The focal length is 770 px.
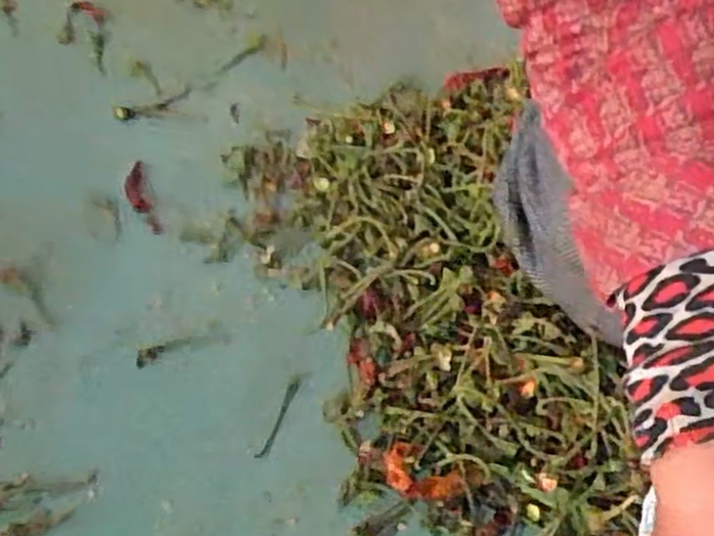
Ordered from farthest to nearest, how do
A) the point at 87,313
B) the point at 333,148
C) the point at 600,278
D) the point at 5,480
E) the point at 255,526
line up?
the point at 333,148, the point at 87,313, the point at 5,480, the point at 255,526, the point at 600,278

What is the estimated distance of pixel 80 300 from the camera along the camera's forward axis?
0.46 m

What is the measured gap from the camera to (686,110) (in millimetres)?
234

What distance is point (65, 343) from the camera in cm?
44.6

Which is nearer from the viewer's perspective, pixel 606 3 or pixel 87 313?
pixel 606 3

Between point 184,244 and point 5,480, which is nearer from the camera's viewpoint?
point 5,480

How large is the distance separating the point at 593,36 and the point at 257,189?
28.4 cm

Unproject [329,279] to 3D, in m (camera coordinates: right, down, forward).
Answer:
(-0.012, 0.008, 0.441)

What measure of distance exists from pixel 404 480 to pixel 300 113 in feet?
0.94

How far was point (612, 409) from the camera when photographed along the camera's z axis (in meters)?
0.32

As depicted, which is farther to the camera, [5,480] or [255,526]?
[5,480]

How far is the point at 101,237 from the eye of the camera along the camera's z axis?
49.6 centimetres

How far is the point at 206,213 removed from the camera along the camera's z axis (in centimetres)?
49.6

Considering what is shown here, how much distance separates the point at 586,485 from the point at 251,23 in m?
0.44

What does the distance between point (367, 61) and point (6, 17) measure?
0.28 metres

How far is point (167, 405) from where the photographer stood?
41.4 centimetres

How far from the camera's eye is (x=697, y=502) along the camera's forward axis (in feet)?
0.63

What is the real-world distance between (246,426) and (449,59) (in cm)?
32.0

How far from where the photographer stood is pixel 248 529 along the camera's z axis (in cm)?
35.5

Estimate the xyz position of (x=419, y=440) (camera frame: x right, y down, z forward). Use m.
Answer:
(0.031, 0.082, 0.361)

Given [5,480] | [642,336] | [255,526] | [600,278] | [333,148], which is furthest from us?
[333,148]

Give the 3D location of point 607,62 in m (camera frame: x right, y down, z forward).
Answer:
(0.082, -0.066, 0.251)

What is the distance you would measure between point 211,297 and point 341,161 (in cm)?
11.7
